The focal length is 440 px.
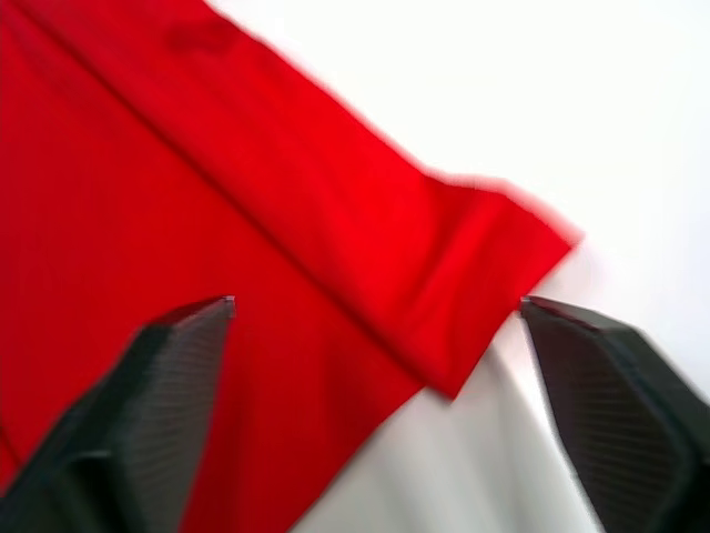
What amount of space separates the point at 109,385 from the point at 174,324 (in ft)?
0.046

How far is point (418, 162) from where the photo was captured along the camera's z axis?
0.143m

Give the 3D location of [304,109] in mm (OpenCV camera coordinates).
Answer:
(-21, -62, 174)

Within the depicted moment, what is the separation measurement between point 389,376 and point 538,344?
40mm

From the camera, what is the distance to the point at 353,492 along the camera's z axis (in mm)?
109

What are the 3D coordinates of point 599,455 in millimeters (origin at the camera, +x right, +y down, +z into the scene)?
(41, 32, 72)

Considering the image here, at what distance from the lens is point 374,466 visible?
11.1 centimetres

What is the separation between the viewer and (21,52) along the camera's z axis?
8.81 inches

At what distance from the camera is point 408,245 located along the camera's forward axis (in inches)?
5.15

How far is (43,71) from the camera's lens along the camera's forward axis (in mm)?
217

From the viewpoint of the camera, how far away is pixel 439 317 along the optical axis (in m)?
0.115

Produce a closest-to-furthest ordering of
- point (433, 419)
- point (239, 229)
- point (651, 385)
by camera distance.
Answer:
point (651, 385) < point (433, 419) < point (239, 229)

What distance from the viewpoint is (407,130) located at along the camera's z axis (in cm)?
15.2

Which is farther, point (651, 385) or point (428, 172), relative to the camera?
point (428, 172)

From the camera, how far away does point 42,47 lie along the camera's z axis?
0.223 metres

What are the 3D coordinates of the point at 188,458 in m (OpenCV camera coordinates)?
(-0.029, 0.034, 0.074)

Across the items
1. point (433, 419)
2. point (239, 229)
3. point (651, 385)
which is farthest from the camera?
point (239, 229)

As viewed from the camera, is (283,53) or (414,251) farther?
(283,53)

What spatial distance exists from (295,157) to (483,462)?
115mm

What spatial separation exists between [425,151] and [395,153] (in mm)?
14

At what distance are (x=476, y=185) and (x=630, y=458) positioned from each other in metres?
0.087

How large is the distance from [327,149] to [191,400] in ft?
0.353

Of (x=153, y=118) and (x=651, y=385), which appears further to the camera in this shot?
(x=153, y=118)
